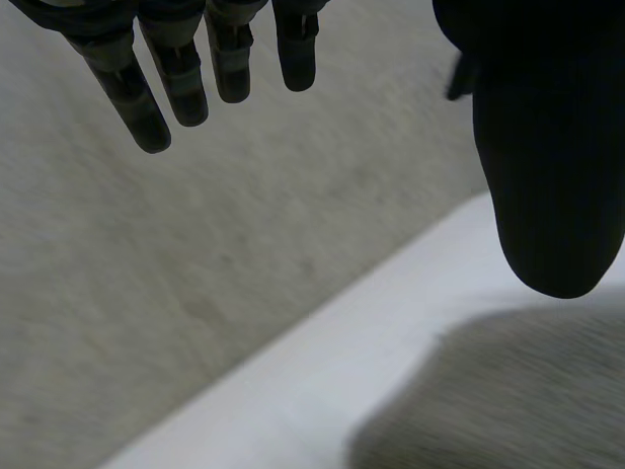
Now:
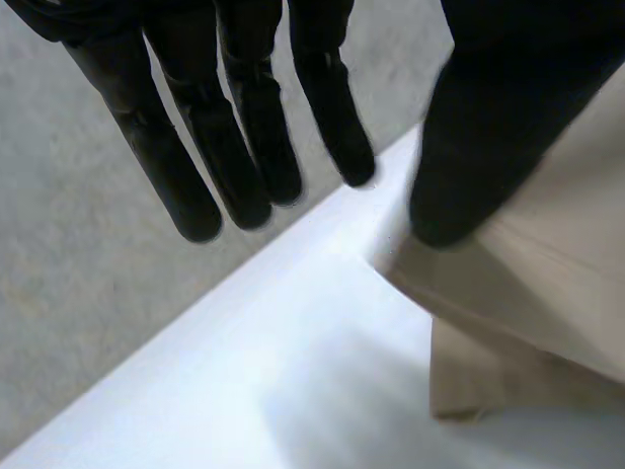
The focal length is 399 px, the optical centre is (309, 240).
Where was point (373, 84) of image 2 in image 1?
[360, 204]
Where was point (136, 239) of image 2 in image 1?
[71, 359]
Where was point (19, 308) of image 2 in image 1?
out of view
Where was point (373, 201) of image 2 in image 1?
[355, 336]
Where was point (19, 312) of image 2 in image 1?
out of view
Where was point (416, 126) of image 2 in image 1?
[403, 249]
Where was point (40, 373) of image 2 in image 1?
out of view
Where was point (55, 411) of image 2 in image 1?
out of view
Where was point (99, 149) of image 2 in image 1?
[48, 251]
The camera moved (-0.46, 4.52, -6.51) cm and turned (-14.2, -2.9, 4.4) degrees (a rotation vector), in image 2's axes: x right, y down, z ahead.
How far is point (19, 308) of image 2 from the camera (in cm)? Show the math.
Same point in image 1: out of view, so can't triangulate
Depth ≈ 55.5 cm
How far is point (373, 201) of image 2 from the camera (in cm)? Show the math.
Same point in image 1: (355, 336)
Lens distortion: small
Corrected for the turn = (355, 336) rotated by (14.2, 2.9, -4.4) degrees = (378, 231)
Shift in y = 231 - 201 = 30 px
Pixels from centre = 231 - 240 = -9 px
Depth = (focal length × move down - pixels from centre × move ahead) / shift = (399 × 4.52 - (-9) × (-6.51)) / 30 = (1803.48 - 58.59) / 30 = 1744.89 / 30 = 58.2 cm
